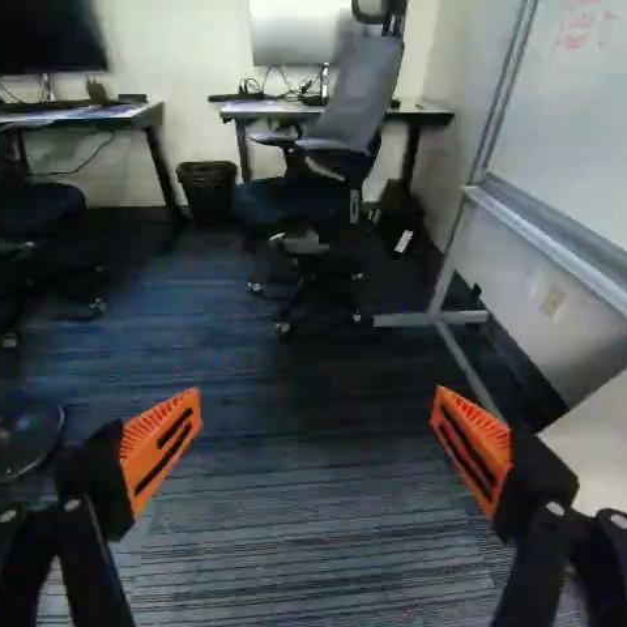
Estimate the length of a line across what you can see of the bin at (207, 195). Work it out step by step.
Physical size: about 42.6 cm
Edges: (207, 161), (207, 227)
Size in the image = 227 - 161 = 66 px
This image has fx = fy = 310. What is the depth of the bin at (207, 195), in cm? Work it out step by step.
Distance from the camera = focal length * physical size / size in the image = 310 * 42.6 / 66 = 200.1 cm
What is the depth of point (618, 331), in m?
0.844
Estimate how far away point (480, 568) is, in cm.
79.1
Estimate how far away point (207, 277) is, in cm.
177.7
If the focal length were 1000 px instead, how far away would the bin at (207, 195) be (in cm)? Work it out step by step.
Distance from the camera = focal length * physical size / size in the image = 1000 * 42.6 / 66 = 645.5 cm
